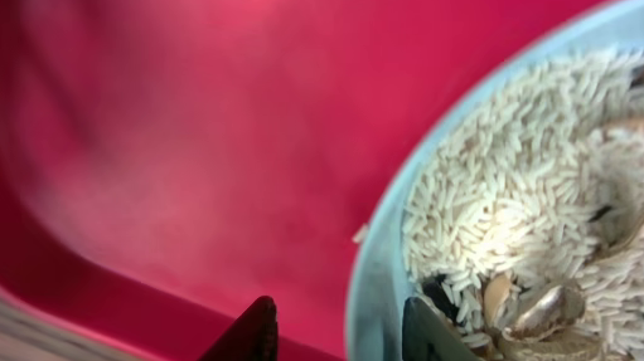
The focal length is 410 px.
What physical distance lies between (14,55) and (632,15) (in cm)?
15.5

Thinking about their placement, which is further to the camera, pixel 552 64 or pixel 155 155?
pixel 155 155

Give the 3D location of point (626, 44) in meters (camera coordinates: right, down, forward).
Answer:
(0.066, -0.029, 0.083)

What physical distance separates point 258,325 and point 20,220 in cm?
10.1

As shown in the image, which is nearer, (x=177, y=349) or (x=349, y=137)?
(x=349, y=137)

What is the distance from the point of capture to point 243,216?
123mm

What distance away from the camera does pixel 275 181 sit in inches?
4.64

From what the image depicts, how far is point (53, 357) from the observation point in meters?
0.160

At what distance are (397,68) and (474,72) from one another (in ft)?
0.063

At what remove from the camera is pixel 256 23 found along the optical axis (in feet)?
0.338

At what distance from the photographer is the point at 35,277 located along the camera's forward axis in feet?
0.431

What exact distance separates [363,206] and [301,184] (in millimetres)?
19

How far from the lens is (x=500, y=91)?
0.089 m

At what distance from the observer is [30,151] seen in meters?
0.126

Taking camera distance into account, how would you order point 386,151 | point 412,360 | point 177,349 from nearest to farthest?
point 412,360 → point 386,151 → point 177,349

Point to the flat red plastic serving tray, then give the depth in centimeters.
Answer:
[129, 130], 11.9 centimeters

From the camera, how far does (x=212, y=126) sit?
114 mm

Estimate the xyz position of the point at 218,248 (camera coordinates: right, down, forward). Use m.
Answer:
(-0.032, 0.021, 0.129)
